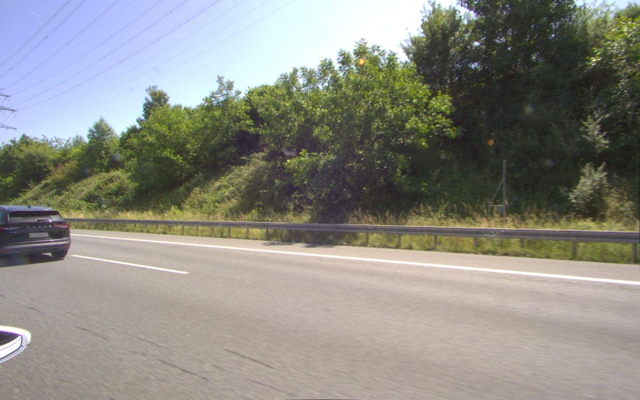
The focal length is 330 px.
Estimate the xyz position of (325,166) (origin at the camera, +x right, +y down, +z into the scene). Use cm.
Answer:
(28, -204, 1738)

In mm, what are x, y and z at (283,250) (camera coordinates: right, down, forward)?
(-1300, 1516, 11589)

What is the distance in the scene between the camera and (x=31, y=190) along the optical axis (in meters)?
47.0

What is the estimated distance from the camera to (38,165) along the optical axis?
52322mm

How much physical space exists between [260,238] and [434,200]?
28.6 feet

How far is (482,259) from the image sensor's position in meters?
9.47

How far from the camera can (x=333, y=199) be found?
56.5 ft

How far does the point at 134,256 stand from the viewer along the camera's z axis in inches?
404

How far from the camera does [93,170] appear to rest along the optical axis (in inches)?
1728

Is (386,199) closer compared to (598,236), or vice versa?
(598,236)

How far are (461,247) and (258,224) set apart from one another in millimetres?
9340

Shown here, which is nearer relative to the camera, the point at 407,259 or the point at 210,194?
the point at 407,259

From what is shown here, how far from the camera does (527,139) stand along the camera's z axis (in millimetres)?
14896

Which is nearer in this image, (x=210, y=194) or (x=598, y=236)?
(x=598, y=236)

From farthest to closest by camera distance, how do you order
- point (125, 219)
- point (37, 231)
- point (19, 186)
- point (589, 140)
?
1. point (19, 186)
2. point (125, 219)
3. point (589, 140)
4. point (37, 231)

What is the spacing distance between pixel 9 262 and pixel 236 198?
47.4 ft

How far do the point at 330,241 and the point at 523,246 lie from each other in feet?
22.5

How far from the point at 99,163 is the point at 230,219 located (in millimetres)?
34325

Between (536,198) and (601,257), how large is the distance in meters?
5.26

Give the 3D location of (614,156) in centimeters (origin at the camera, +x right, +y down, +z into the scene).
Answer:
(1260, -203, 1400)

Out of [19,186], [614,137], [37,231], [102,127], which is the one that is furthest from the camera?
[19,186]

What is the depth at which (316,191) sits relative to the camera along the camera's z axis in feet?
66.7

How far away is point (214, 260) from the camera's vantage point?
30.8ft
